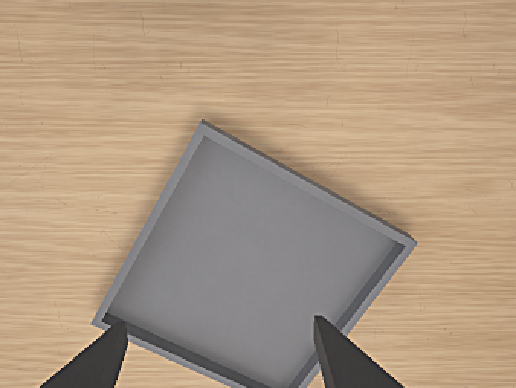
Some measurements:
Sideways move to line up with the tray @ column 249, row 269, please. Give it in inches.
0.6 inches to the right
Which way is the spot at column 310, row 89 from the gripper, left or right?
right
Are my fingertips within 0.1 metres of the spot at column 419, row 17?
no
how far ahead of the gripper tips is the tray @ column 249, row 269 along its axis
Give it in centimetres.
around 9.7 centimetres
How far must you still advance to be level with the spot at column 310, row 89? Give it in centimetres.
around 10.7 centimetres
